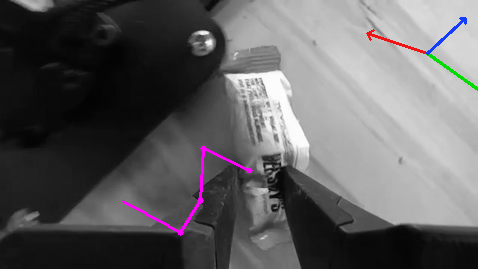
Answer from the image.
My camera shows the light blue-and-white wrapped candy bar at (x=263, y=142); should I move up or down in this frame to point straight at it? Up.
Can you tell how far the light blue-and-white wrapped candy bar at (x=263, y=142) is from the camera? About 10.2 centimetres.
